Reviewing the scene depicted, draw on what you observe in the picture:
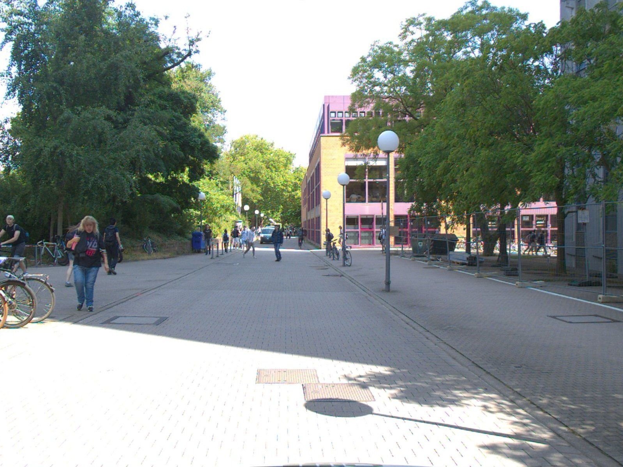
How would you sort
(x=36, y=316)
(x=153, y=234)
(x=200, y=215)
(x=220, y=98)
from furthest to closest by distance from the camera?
(x=220, y=98)
(x=200, y=215)
(x=153, y=234)
(x=36, y=316)

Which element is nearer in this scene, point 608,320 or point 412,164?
point 608,320

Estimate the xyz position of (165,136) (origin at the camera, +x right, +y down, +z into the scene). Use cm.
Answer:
(-776, -492, 3322)

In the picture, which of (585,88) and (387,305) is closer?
(387,305)

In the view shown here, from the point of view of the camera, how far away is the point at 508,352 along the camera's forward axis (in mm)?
7897

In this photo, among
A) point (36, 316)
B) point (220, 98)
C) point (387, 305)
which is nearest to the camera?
point (36, 316)

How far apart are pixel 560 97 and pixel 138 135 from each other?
17.3 metres

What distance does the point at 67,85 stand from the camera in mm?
24248

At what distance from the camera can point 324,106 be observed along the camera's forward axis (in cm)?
5333

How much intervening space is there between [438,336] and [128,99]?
88.4ft

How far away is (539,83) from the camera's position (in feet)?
63.4

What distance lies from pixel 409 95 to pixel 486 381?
31.4 metres

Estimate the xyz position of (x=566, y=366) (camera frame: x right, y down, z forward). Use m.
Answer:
(2.82, 1.41, 7.02)

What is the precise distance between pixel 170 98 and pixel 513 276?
2551 cm

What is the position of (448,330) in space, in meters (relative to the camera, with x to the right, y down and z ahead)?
(2.12, 1.42, 9.76)

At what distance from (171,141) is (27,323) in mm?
28394

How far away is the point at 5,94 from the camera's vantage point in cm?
2306

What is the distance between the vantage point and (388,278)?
1970cm

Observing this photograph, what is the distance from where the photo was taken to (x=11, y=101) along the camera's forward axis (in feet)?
78.5

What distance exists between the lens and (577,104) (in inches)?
659

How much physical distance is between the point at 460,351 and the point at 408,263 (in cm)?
1927

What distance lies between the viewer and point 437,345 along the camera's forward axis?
8.66 m

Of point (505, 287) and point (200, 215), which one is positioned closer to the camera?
point (505, 287)
